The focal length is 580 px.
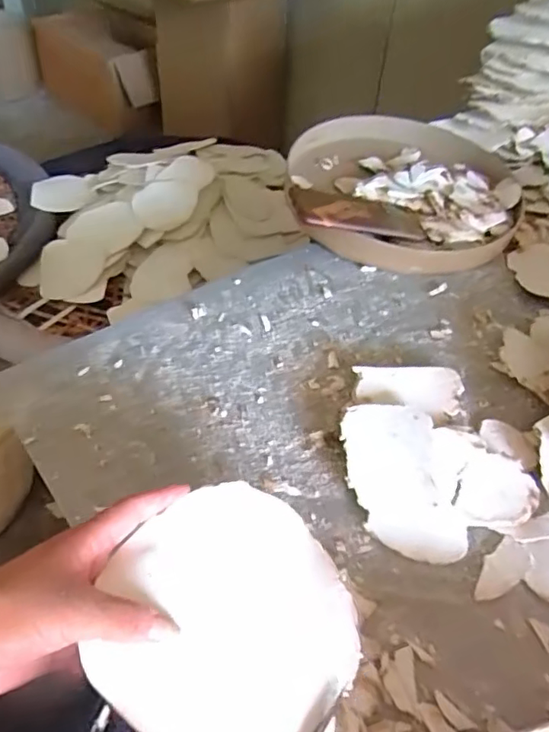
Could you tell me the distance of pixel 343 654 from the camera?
0.33 m

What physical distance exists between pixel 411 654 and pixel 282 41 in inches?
67.30

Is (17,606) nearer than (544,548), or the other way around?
(17,606)

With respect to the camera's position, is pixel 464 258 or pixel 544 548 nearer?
pixel 544 548

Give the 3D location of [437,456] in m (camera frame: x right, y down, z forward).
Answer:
(0.129, 0.071, 0.466)

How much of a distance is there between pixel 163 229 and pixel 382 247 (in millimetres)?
518

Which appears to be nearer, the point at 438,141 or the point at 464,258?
the point at 464,258

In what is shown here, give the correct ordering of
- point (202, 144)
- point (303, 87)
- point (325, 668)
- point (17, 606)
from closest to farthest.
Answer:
point (17, 606) → point (325, 668) → point (202, 144) → point (303, 87)

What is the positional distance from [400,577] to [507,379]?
0.773 ft

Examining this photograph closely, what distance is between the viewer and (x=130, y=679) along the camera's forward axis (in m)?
0.29

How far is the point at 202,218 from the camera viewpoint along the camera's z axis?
1083 millimetres

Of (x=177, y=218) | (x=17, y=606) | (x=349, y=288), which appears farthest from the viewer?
(x=177, y=218)

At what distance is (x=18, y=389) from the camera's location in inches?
20.86

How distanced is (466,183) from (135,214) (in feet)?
2.04

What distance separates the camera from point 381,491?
44.7cm

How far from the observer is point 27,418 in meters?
0.51

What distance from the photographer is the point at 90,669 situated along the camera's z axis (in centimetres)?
28.7

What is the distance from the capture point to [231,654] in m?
0.32

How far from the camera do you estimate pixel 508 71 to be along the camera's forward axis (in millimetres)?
814

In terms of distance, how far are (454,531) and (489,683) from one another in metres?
0.10

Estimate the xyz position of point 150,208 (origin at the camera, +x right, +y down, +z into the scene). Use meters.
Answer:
(-0.232, -0.294, 1.070)

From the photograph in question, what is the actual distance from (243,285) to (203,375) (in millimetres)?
142

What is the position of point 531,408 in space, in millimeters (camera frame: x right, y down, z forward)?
(232, 38, 534)
